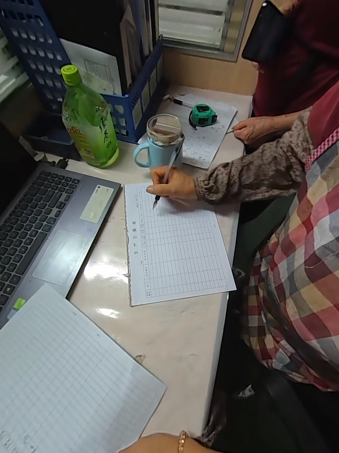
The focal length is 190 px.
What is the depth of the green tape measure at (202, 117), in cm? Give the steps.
Edges: (188, 116), (217, 116)
Physical size: about 8.6 cm
Size in the image = 217 - 188 = 29 px
Distance from the camera = focal length * physical size / size in the image = 190 * 8.6 / 29 = 56.3 cm
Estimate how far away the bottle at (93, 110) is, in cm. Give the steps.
Edges: (71, 64), (101, 168)
Physical size: about 24.5 cm
Size in the image = sqrt((101 - 71)^2 + (168 - 64)^2) = 108 px
Distance from the camera = focal length * physical size / size in the image = 190 * 24.5 / 108 = 43.1 cm
